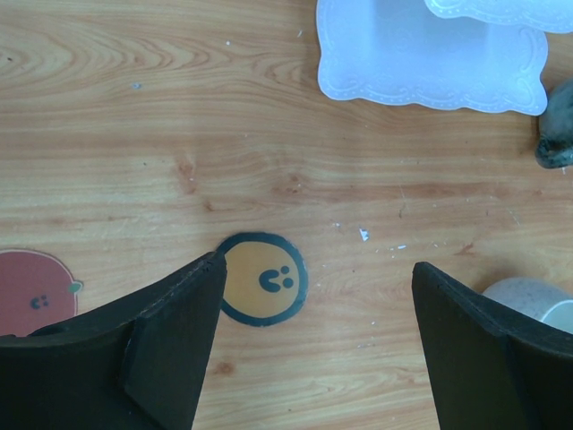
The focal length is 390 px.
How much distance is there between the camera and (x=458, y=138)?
0.381 meters

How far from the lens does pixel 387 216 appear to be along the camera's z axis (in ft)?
1.206

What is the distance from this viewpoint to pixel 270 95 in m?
0.343

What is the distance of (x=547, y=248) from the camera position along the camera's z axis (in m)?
0.408

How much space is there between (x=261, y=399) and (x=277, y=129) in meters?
0.243

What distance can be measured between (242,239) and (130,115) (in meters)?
0.135

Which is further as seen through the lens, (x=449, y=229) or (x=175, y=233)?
(x=449, y=229)

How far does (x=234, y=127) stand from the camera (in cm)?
33.7

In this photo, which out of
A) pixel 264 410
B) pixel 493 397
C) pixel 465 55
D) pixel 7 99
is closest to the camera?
pixel 493 397

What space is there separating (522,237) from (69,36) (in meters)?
0.463

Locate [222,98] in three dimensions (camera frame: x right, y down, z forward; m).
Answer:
(-0.054, -0.099, 0.335)

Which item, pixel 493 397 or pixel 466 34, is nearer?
pixel 493 397

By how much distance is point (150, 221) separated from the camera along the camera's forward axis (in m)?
0.327

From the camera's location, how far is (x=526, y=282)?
0.348 m

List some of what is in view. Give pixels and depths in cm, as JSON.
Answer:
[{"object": "counter", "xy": [113, 134], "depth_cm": 31.9}]

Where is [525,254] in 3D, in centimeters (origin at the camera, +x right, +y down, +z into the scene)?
(26.4, 4.4, 40.2)

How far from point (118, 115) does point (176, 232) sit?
0.104 metres

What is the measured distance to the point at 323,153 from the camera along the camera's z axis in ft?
1.160
